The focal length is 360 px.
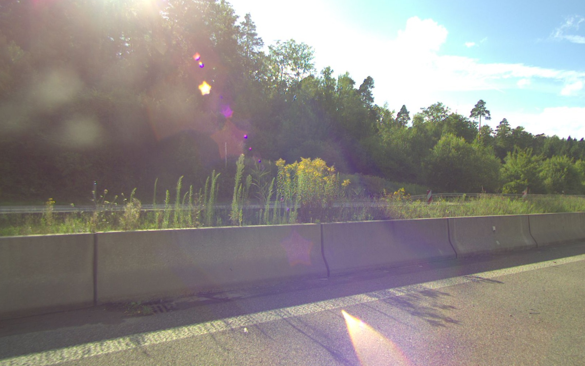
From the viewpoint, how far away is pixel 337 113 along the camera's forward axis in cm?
5957

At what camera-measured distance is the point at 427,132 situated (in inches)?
3158

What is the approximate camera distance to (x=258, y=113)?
54335 millimetres

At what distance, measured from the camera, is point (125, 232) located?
452 centimetres

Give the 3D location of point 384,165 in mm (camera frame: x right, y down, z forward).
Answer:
(13619, -2486, 54086)

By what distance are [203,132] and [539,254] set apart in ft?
82.4

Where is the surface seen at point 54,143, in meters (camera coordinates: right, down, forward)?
(-15.61, -2.49, 22.76)

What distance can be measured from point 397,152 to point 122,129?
1668 inches

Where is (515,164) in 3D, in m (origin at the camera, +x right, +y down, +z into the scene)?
(34.56, -2.75, 57.55)

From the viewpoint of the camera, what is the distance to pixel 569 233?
17.7 ft

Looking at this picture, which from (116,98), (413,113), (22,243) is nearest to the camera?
(22,243)

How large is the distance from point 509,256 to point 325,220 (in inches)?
177

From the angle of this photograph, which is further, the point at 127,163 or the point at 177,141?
the point at 177,141

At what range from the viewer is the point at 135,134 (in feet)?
82.9

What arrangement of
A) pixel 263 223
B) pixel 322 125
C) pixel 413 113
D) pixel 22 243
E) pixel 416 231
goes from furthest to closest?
1. pixel 413 113
2. pixel 322 125
3. pixel 416 231
4. pixel 263 223
5. pixel 22 243

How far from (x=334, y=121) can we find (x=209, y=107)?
66.1ft

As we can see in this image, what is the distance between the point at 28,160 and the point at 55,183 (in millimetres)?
2118

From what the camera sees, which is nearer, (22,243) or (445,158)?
(22,243)

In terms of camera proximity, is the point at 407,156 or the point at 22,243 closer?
the point at 22,243

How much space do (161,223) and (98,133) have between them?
23.2 meters

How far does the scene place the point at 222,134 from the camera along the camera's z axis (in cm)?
2996

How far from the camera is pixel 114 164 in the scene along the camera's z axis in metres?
24.3

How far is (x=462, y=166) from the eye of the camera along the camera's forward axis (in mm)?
42399
